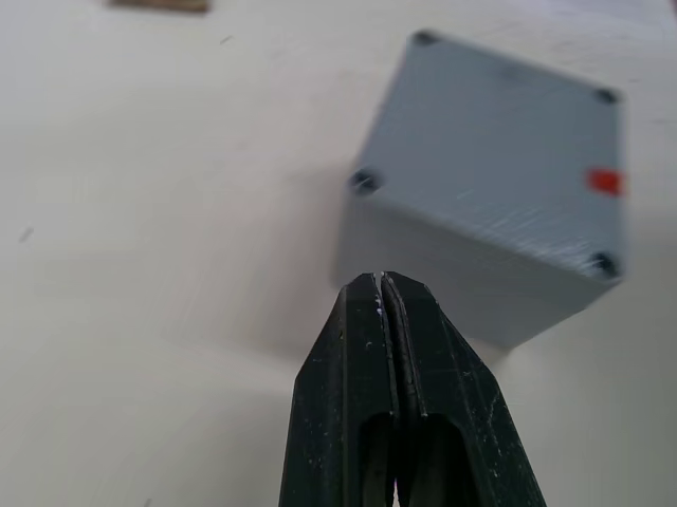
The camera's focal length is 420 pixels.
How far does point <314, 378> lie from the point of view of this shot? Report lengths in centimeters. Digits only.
6.5
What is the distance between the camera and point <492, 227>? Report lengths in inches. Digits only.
4.1
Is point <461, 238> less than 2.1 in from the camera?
no
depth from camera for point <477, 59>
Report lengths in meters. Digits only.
0.136
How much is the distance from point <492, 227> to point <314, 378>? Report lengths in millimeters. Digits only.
62
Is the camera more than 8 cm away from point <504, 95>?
yes
